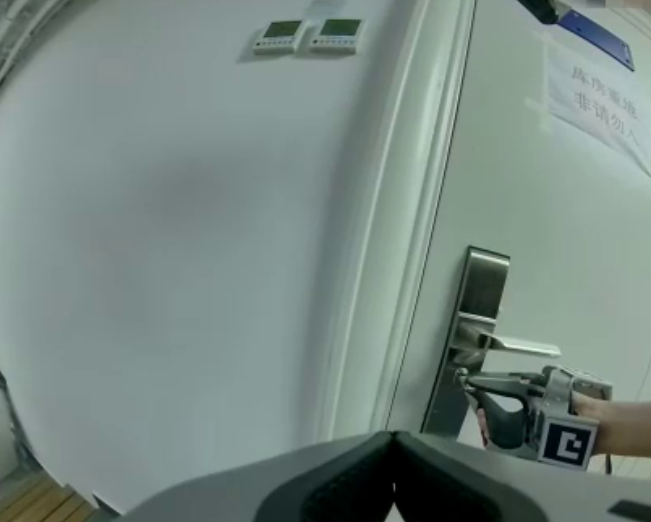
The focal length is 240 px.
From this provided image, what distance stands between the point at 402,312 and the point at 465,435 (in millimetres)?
257

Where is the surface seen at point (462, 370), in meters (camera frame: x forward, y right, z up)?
(0.304, 0.204, -0.163)

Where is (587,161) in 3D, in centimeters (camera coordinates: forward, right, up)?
(28.1, 44.1, 21.3)

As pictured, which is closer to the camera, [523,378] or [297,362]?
[523,378]

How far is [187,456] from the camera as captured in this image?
1.388 ft

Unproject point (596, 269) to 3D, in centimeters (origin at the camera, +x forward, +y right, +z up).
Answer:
(26.7, 46.1, 1.3)

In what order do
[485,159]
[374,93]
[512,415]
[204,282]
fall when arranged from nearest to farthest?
1. [512,415]
2. [485,159]
3. [374,93]
4. [204,282]

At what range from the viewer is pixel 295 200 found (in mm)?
385

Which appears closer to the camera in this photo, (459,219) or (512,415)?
(512,415)

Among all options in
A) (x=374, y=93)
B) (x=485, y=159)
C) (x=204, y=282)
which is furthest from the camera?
(x=204, y=282)

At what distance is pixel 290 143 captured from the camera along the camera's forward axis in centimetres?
39.4

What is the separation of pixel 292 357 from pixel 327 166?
29.8cm

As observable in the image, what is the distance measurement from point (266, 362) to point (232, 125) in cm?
40.7

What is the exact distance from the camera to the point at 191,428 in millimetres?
419

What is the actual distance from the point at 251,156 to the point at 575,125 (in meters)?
0.57

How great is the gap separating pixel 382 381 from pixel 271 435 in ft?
0.76

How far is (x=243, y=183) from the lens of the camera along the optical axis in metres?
0.41

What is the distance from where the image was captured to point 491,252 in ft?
1.04

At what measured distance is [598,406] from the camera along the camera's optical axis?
0.12 meters

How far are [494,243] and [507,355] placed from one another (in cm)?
18.6

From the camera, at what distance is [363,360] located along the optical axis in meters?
0.34

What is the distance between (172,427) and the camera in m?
0.43

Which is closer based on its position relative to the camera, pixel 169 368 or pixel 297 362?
pixel 297 362
